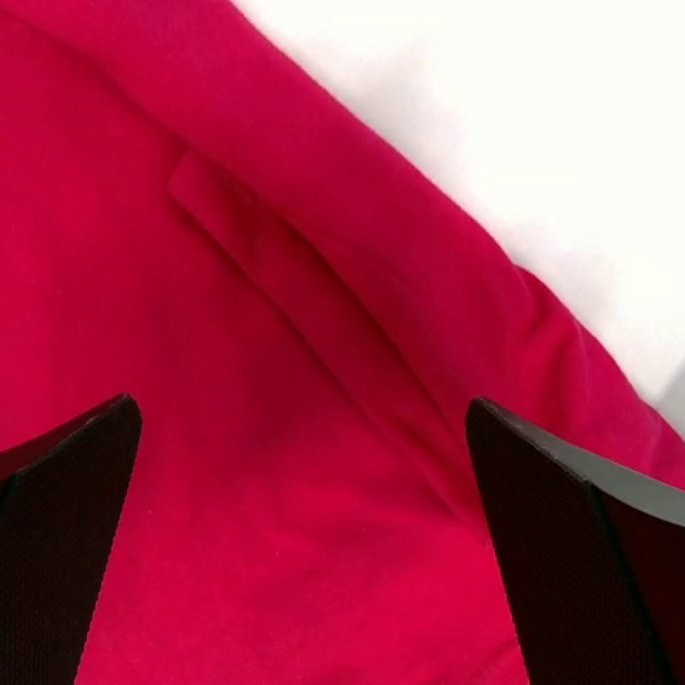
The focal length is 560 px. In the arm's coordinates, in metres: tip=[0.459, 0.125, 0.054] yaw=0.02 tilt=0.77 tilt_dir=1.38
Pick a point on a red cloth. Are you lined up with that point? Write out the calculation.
Red cloth: pixel (109, 199)
Where the gripper would land if lowered straight down: (280, 385)
Offset right in the image ≈ -0.051 m
Offset up in the image ≈ 0.057 m
Image right, in the arm's axes = (cos(yaw), sin(yaw)) = (cos(0.02), sin(0.02)) = (1.000, 0.020)
Image up, in the arm's axes = (-sin(yaw), cos(yaw)) = (-0.020, 1.000)
Move = offset right · image right + offset up · image up = -0.051 · (1.000, 0.020) + 0.057 · (-0.020, 1.000) = (-0.052, 0.056) m
New position = tip + move = (0.459, 0.125) + (-0.052, 0.056) = (0.407, 0.181) m
Length of the move = √((-0.052)² + 0.056²) = 0.076 m
Lined up (within 0.02 m)? 0.076 ≥ 0.02, so no
